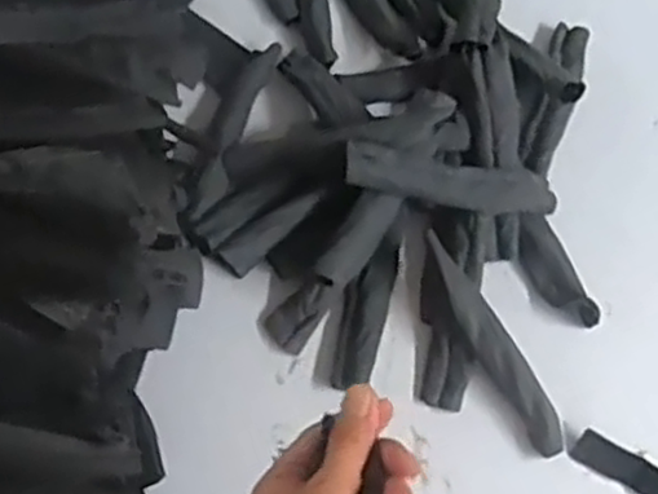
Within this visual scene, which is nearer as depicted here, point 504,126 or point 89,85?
point 89,85

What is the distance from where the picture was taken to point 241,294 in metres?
0.725

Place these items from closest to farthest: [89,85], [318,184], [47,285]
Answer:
[47,285] < [89,85] < [318,184]

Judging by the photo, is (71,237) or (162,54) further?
(162,54)

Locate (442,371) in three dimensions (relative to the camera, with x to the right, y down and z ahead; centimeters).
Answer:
(8.8, 9.7, 72.1)

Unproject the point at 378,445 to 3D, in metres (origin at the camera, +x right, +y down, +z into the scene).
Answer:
(0.025, 0.102, 0.478)

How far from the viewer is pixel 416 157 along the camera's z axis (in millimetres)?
726

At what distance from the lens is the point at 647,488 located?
0.708m

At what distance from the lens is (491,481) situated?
2.305 ft

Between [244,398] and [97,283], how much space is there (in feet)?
0.679

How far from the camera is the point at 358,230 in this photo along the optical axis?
28.08 inches

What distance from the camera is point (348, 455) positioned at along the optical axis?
0.469 metres

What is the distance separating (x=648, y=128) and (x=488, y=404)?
315mm

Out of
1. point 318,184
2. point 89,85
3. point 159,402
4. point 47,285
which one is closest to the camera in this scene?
point 47,285

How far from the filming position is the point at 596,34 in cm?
86.2

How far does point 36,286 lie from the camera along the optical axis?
1.687 feet

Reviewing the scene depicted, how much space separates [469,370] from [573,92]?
0.265 metres

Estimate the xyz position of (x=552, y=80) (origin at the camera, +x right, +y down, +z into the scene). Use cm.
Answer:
(19.4, -14.5, 80.1)

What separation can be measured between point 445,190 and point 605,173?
192 millimetres

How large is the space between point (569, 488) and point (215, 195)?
35.8cm

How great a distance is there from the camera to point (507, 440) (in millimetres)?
714

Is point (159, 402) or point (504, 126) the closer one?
point (159, 402)

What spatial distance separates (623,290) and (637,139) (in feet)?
0.498
